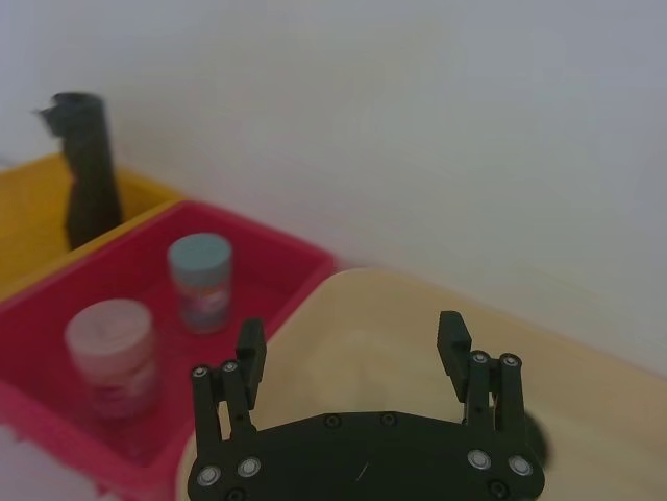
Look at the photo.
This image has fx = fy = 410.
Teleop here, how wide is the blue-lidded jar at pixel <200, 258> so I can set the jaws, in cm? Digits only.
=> 4.4
